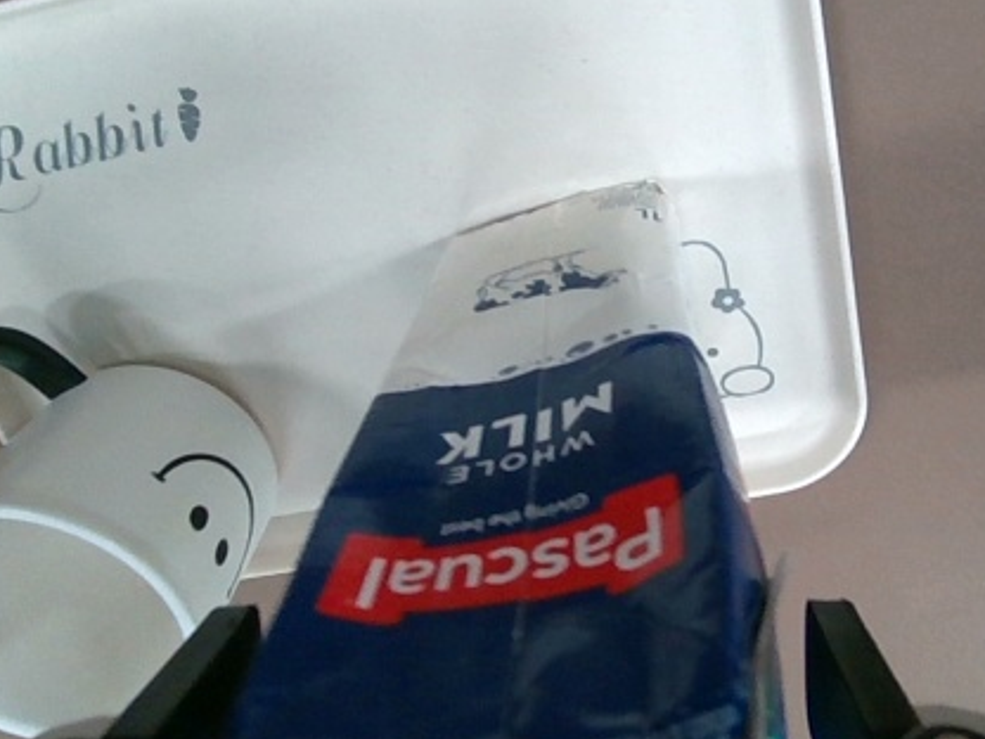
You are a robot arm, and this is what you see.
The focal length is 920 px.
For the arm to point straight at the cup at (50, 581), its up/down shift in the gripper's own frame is 0.053m down.
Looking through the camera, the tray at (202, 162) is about 0.284m away.
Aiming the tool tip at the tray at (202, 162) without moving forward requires 0.110m left and 0.083m up.
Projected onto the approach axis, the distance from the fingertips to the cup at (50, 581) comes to 0.130m.
